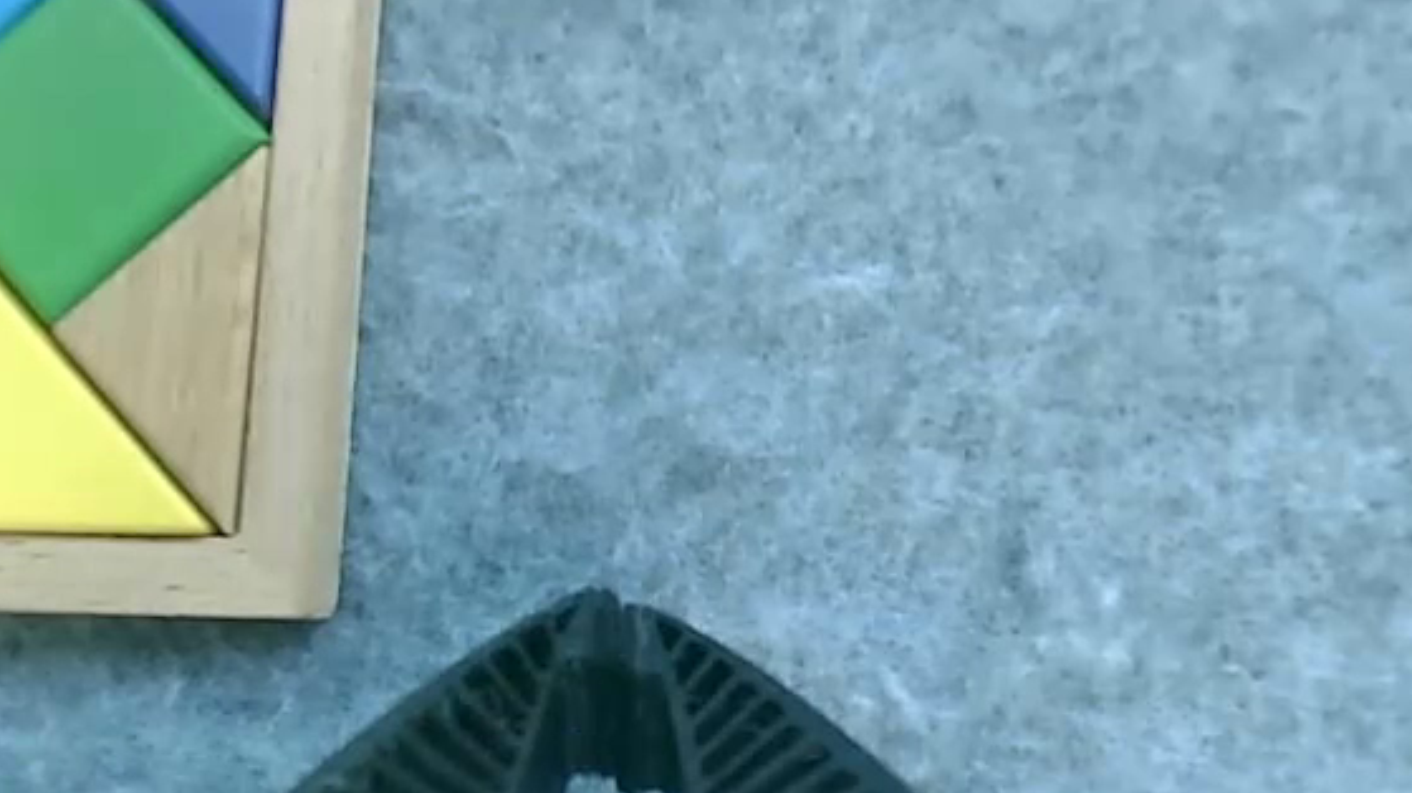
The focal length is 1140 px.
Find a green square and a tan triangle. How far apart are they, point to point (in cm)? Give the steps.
Green square: at (87, 132), depth: about 14.2 cm
Tan triangle: at (160, 337), depth: about 13.8 cm
Gap across the image: about 2.8 cm
Depth gap = 14.2 - 13.8 = 0.4 cm
Straight-line distance = sqrt(gap across the image^2 + depth gap^2) = sqrt(2.8^2 + 0.4^2) = 2.8 cm
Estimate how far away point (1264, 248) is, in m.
0.142
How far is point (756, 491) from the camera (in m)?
0.140
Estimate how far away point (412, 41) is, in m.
0.152
